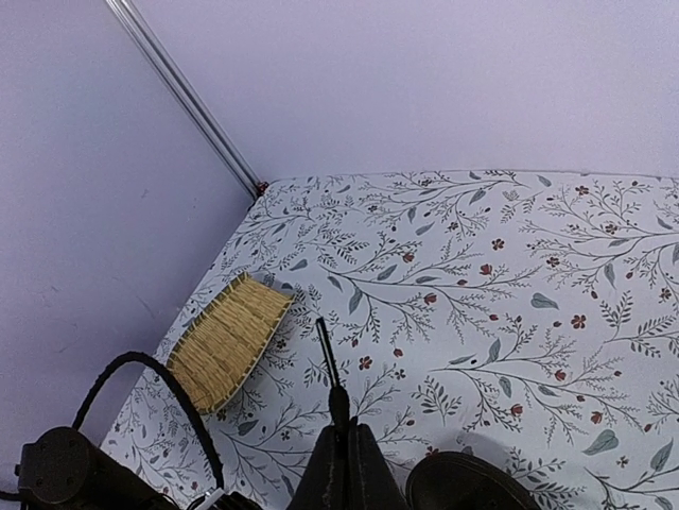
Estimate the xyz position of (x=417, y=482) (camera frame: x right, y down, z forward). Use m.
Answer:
(0.062, 0.185, 0.248)

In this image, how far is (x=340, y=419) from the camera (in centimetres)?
9.2

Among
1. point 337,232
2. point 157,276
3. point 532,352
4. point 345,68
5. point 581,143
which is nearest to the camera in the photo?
point 532,352

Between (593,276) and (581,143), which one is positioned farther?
(581,143)

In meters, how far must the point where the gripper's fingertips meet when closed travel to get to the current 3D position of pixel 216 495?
0.114

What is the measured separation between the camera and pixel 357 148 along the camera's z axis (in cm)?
59.7

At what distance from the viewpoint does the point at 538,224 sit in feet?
1.320

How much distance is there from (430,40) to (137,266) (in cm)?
61.5

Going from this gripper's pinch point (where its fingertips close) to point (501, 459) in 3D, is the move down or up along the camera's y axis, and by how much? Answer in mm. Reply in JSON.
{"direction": "down", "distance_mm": 129}

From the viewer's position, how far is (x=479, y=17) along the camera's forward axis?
0.332m

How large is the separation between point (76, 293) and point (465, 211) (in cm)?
64.5

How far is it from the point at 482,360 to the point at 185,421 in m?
0.401

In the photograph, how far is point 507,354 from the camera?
1.065 ft

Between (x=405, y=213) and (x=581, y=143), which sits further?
(x=405, y=213)

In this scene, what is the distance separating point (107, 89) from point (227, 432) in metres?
0.603

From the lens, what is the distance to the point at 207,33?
0.507 metres

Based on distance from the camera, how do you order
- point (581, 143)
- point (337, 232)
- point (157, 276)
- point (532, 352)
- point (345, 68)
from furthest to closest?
point (157, 276)
point (337, 232)
point (345, 68)
point (581, 143)
point (532, 352)

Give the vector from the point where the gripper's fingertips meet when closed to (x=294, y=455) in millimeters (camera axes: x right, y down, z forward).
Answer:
(-52, 168, 257)

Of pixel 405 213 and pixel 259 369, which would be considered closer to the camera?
pixel 259 369

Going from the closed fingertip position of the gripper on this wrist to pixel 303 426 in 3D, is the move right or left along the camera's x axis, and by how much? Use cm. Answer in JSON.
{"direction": "left", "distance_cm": 4.3}

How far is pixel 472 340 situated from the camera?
0.352m

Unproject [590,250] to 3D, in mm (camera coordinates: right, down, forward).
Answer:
(284, -3, 346)

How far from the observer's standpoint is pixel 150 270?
2.084 ft

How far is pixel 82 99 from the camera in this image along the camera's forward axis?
0.480m

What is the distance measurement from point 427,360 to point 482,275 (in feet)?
0.389

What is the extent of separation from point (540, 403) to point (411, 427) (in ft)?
0.415

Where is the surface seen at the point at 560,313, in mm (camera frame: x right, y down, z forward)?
(226, 63, 322)
